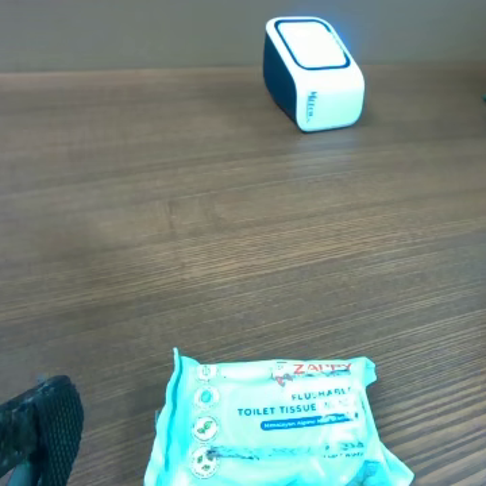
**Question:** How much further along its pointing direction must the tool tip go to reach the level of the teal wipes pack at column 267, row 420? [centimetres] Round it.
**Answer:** Around 9 cm to go.

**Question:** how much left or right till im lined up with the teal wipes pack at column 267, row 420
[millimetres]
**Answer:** Around 20 mm to the left.

